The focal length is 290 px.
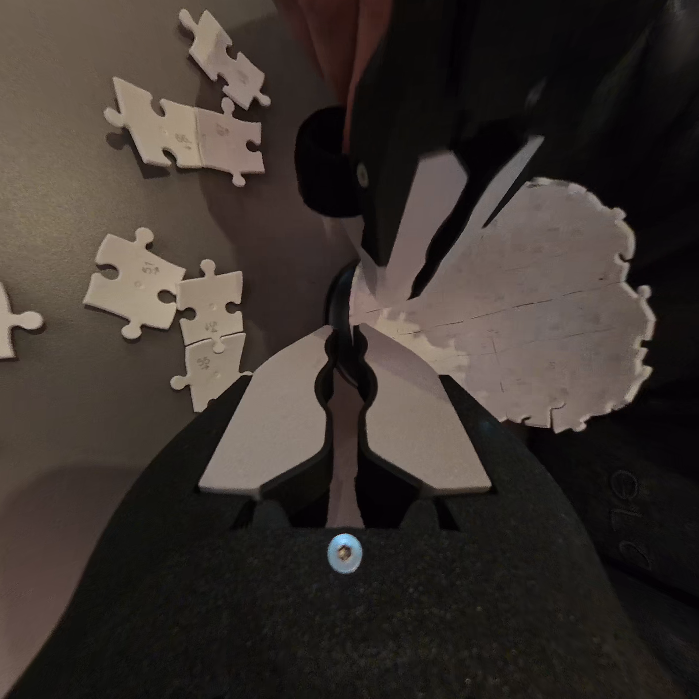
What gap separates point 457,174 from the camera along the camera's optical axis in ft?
0.300

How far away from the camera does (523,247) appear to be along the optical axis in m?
0.149

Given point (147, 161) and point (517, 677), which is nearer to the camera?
point (517, 677)

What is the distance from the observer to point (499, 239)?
15.3 cm

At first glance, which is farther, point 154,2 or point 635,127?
point 635,127

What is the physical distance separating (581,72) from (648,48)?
9.62 inches

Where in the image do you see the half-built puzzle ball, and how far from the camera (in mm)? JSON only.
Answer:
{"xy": [529, 321], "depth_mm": 161}

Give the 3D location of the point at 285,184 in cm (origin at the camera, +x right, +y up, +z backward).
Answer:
(-3.4, 8.9, -15.8)

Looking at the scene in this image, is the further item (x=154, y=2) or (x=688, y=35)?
(x=688, y=35)

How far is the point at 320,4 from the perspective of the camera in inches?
3.06

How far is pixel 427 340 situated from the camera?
7.35 inches

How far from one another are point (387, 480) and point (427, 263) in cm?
10.2

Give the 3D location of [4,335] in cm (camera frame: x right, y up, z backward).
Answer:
(-10.5, 0.4, -8.9)

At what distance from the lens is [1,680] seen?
88 millimetres

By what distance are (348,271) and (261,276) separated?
0.055 m

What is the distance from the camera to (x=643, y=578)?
0.254m

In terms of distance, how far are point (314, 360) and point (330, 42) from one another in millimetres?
94

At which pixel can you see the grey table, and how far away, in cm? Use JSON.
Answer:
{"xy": [56, 189], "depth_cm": 9.9}

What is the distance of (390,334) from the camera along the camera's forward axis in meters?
0.177
